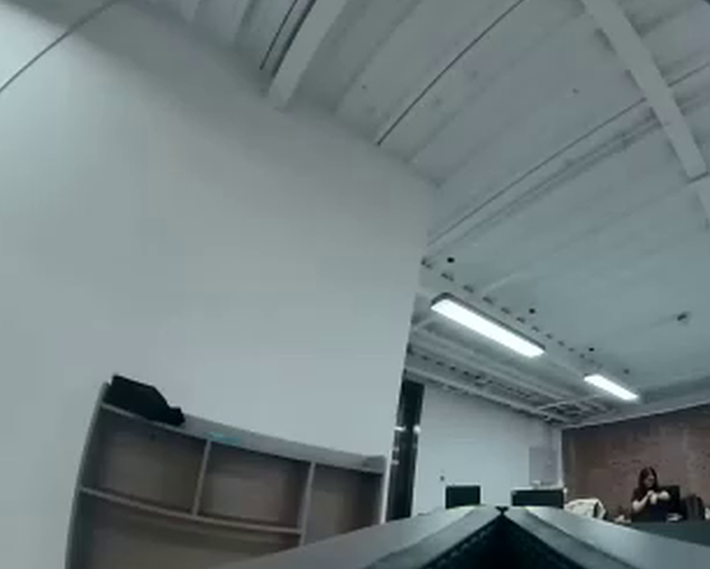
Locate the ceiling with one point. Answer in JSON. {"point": [525, 12]}
